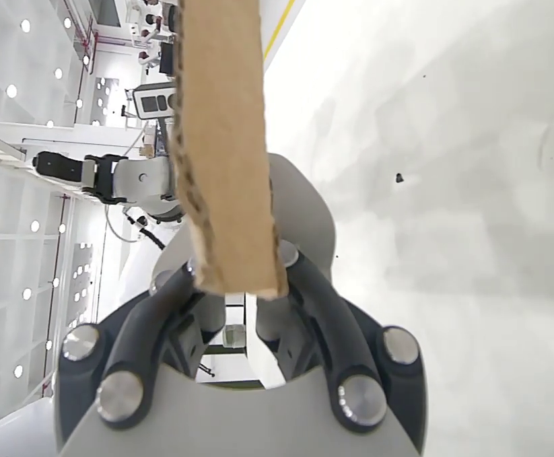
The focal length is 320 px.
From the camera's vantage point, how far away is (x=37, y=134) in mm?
4324

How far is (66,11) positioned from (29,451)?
756.9cm

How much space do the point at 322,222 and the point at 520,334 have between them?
0.424 ft

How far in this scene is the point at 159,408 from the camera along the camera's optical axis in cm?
6.0

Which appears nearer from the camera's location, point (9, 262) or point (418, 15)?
point (418, 15)

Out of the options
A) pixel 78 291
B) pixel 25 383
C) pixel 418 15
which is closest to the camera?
pixel 418 15

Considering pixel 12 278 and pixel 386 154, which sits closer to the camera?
pixel 386 154

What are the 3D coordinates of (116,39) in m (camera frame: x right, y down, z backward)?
(-3.390, -3.926, -5.910)

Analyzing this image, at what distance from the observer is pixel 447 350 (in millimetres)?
219

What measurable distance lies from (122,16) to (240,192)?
7.481 meters

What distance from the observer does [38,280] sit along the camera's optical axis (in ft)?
18.401

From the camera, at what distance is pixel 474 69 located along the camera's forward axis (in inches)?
7.15

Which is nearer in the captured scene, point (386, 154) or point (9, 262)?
point (386, 154)

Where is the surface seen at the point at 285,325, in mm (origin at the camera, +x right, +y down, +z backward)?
(2, 26, -91)

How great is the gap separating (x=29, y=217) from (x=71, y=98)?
246.8 centimetres

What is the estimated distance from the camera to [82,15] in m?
5.476

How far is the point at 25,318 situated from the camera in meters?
5.315

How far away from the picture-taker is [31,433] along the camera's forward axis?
44.8 cm

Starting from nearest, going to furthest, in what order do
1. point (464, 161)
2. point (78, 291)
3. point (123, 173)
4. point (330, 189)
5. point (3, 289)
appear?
point (464, 161) → point (123, 173) → point (330, 189) → point (3, 289) → point (78, 291)

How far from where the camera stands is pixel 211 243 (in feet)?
0.212

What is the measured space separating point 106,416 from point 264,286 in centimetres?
3.7

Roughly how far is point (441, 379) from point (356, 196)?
0.160m

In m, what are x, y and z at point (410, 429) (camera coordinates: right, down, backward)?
(0.025, 0.037, -0.065)
